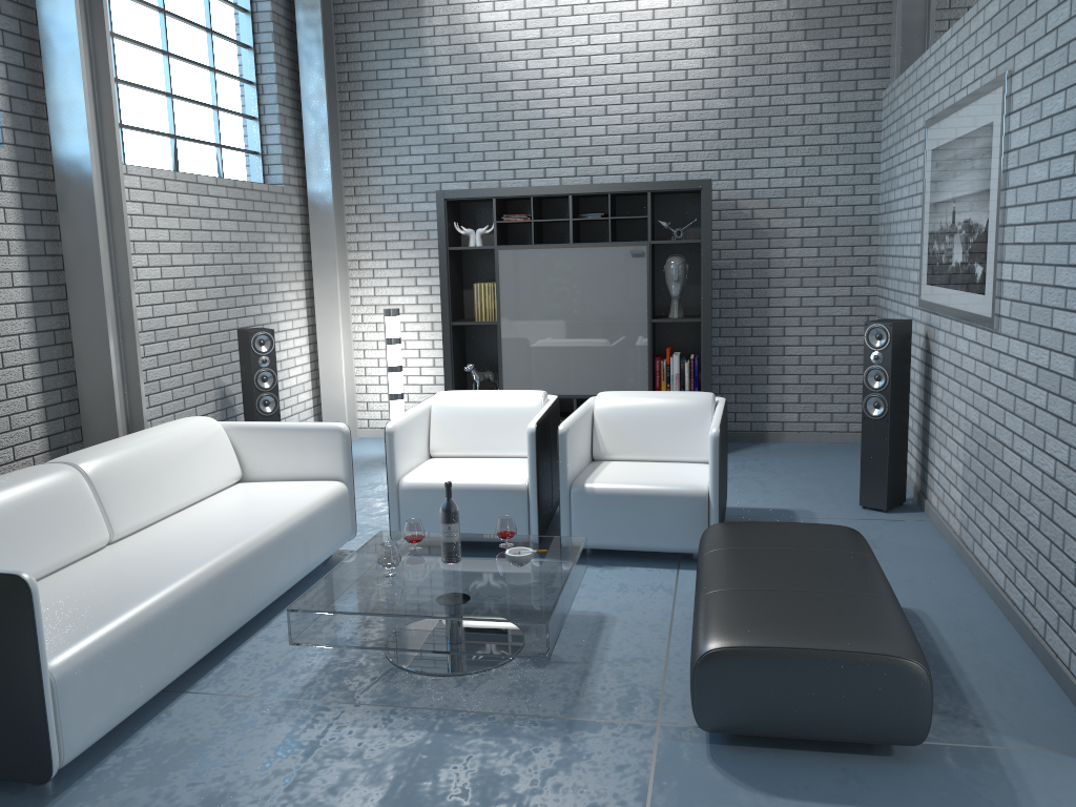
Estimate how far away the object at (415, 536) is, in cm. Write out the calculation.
Opposite edges: (414, 517), (414, 551)
Actual size ≈ 13.6 cm
Size in the image = 551 − 517 = 34 px
Focal length ≈ 930 px
Distance from the camera = focal length × actual size / size in the image = 930 × 13.6 / 34 = 372.0 cm
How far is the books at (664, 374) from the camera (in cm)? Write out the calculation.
Opposite edges: (665, 358), (664, 390)
Actual size ≈ 22.6 cm
Size in the image = √((665 − 664)² + (390 − 358)²) = 32 px
Distance from the camera = focal length × actual size / size in the image = 930 × 22.6 / 32 = 656.8 cm
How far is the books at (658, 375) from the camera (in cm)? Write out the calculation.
Opposite edges: (659, 356), (657, 391)
Actual size ≈ 24.9 cm
Size in the image = √((659 − 657)² + (391 − 356)²) = 35 px
Distance from the camera = focal length × actual size / size in the image = 930 × 24.9 / 35 = 661.6 cm
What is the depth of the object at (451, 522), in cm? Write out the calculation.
Opposite edges: (448, 481), (451, 564)
Actual size ≈ 31.7 cm
Size in the image = √((451 − 448)² + (564 − 481)²) = 83 px
Distance from the camera = focal length × actual size / size in the image = 930 × 31.7 / 83 = 355.2 cm
